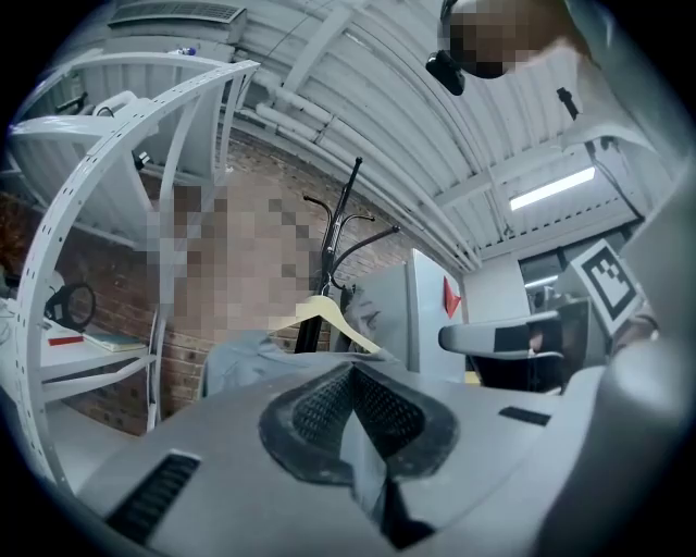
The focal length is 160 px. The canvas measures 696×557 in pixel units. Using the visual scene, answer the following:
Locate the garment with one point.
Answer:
(245, 364)

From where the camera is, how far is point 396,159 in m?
1.479

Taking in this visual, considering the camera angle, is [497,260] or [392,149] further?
[497,260]

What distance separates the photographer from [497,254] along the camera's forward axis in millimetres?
2524

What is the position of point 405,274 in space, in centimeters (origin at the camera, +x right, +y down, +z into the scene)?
(20.6, -2.3, 60.4)

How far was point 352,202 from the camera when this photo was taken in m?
1.441

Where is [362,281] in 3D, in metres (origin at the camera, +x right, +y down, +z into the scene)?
(0.059, 0.002, 0.801)

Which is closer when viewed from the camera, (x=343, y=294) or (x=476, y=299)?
(x=343, y=294)

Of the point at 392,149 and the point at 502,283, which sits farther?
the point at 502,283

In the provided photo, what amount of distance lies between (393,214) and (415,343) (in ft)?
5.463

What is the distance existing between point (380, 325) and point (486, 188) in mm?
2019

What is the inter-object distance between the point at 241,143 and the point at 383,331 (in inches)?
61.63

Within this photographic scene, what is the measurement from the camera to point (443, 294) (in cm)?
66.2

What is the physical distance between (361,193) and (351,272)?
2.977 ft

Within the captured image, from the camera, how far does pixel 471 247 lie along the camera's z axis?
2.779 metres

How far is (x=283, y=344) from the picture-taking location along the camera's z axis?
80.9 cm

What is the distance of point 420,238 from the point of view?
215.1 cm

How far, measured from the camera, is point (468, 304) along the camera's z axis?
2867 mm
